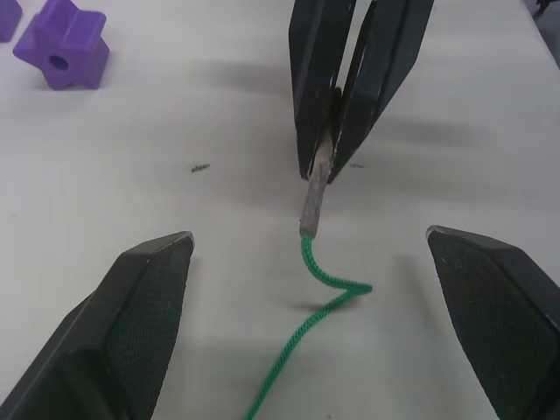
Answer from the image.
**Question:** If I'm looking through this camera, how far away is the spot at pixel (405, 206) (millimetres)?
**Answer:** about 121mm

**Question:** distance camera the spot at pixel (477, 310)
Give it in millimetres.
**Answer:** about 76mm

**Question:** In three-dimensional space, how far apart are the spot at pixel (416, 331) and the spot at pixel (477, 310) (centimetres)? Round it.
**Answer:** about 3cm

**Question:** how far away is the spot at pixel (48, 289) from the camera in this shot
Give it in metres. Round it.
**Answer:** about 0.11m

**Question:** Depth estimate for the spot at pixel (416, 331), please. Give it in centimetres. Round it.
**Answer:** about 10cm

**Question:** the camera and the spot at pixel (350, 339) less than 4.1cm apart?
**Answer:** no

